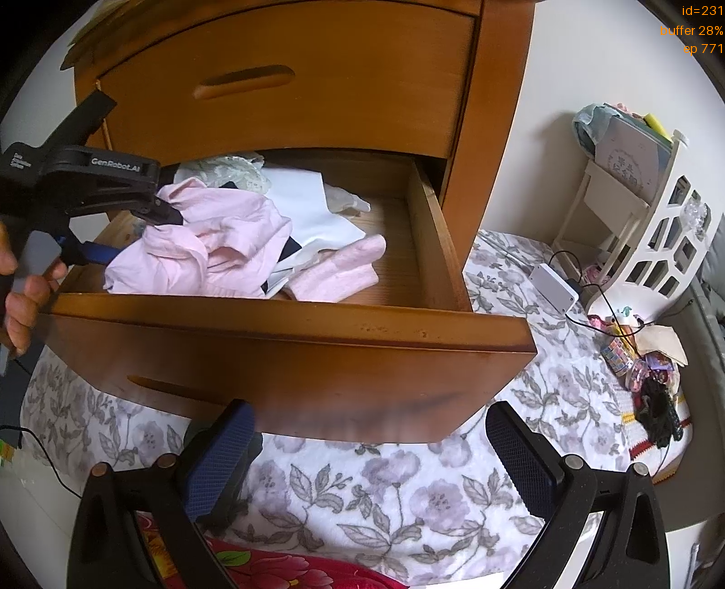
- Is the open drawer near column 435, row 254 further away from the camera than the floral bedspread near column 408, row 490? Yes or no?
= no
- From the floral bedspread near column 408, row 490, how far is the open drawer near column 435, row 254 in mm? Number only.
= 267
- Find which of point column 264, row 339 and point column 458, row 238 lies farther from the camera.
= point column 458, row 238
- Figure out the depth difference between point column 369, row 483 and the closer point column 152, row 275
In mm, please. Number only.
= 102
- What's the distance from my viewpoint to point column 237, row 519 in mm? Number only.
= 222
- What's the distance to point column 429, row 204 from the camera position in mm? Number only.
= 239
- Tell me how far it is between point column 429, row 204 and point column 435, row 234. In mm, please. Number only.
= 44
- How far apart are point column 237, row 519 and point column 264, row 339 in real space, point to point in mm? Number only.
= 298
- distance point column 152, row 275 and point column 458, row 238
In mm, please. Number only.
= 293
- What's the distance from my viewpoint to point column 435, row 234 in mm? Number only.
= 212
